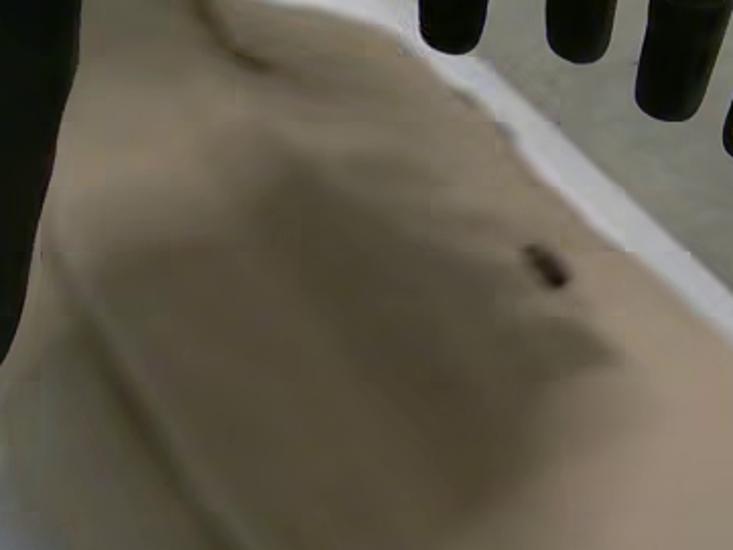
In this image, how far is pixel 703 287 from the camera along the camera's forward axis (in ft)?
1.984

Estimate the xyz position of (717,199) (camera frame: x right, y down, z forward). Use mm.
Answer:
(300, -64, 671)

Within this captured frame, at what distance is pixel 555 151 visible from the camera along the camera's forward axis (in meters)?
0.679

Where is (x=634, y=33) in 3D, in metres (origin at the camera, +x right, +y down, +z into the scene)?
(0.244, -0.219, 0.730)

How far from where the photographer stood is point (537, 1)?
80.0 cm

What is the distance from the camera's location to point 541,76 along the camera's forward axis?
2.606 ft

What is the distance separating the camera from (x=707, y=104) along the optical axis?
682 millimetres

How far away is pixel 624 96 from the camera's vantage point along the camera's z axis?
0.733m

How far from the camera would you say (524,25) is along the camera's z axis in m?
0.810

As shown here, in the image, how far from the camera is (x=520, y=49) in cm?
81.1

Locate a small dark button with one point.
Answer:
[551,264]
